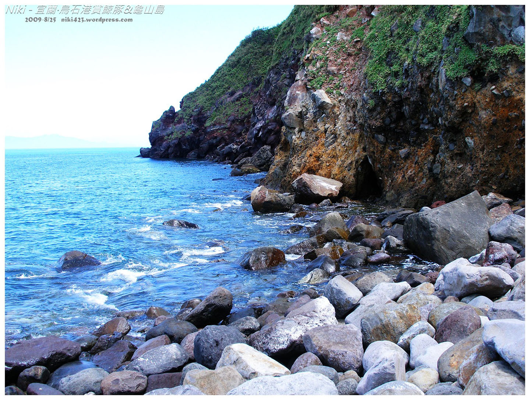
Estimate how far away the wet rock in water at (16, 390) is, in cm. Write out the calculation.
Edge pixels: (4, 394), (26, 394)
True size ≈ 31.3 cm
Apparent size = 26 - 4 = 22 px
Focal length ≈ 380 px
Distance from the camera = focal length × true size / apparent size = 380 × 31.3 / 22 = 540.6 cm
